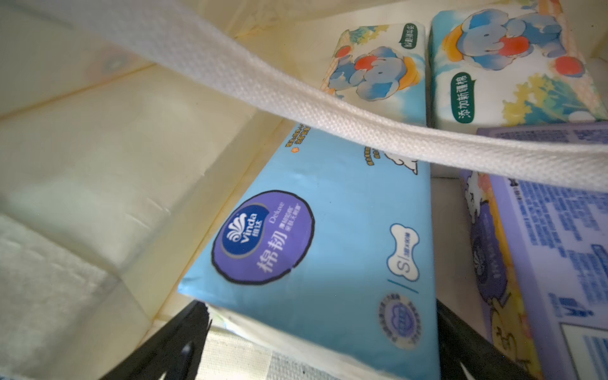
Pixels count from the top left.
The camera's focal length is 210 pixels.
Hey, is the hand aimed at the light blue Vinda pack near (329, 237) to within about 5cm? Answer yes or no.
Yes.

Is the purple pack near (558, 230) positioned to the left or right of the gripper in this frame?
Right.

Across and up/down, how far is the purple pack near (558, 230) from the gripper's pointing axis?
Right by 9.6cm; up by 3.7cm.

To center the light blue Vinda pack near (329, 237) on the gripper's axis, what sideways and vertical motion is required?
Right by 0.8cm; up by 2.8cm.

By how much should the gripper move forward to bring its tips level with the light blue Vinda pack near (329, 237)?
1.2cm.

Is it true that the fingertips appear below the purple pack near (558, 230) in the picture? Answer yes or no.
Yes.

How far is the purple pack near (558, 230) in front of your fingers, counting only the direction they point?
0.5cm.

